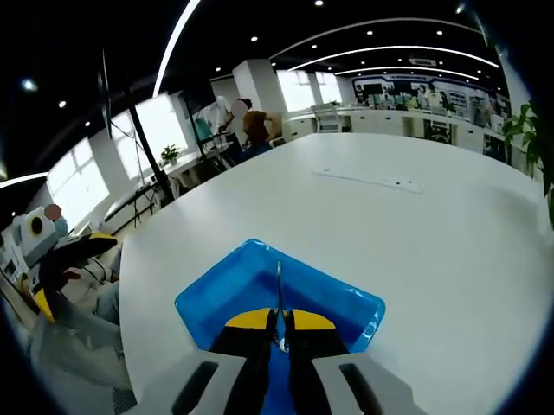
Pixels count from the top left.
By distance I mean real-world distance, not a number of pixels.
From the point at (206, 227) to the point at (325, 81) it is 6574 mm.
Seen from the camera, the point at (325, 81) lies at a depth of 4682 mm.
In this image, the depth of the point at (273, 282) is roughly 211 mm.
Of the point at (206, 227) and the point at (244, 282), the one in front from the camera's view is the point at (244, 282).
From where the picture was taken, the point at (368, 216) is about 274 mm away.
The point at (322, 261) sits 227 mm from the camera.
The distance between the lens and the point at (155, 124) is 2860 mm.
